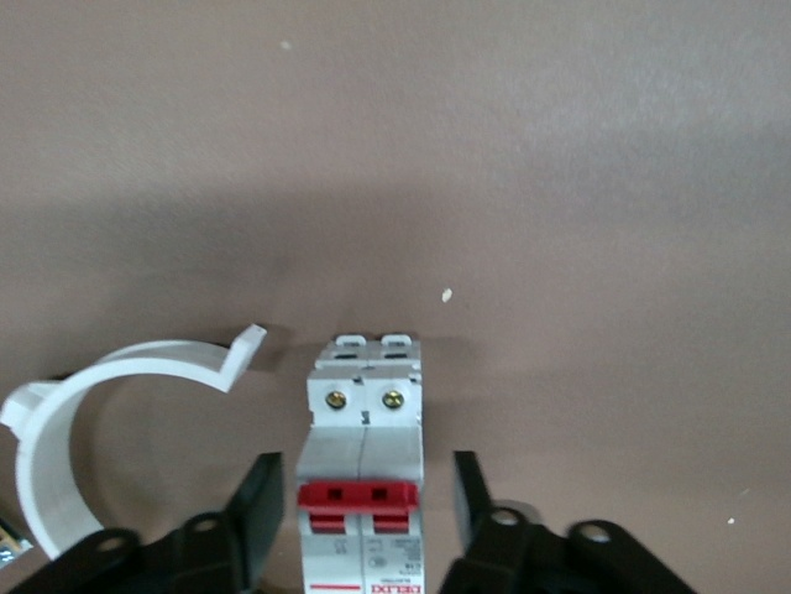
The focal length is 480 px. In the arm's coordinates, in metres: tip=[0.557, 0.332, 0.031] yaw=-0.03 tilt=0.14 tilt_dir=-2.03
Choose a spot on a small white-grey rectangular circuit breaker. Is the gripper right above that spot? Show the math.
Small white-grey rectangular circuit breaker: at (363, 469)
Where the gripper would land: (366, 473)
Error right in the picture ~ 0.002 m
Error up in the picture ~ 0.016 m
Picture right, in the arm's axes = (cos(yaw), sin(yaw)) = (cos(-0.03), sin(-0.03)) = (1.000, -0.030)
Picture up, in the arm's axes = (-sin(yaw), cos(yaw)) = (0.030, 1.000)
Move = error right * picture right + error up * picture up = 0.002 * (1.000, -0.030) + 0.016 * (0.030, 1.000) = (0.002, 0.016) m
Target = tip + move = (0.557, 0.332) + (0.002, 0.016) = (0.559, 0.348) m
Distance to move = sqrt(0.002**2 + 0.016**2) = 0.016 m
Lined up (within 0.02 m)? 0.016 < 0.02, so yes
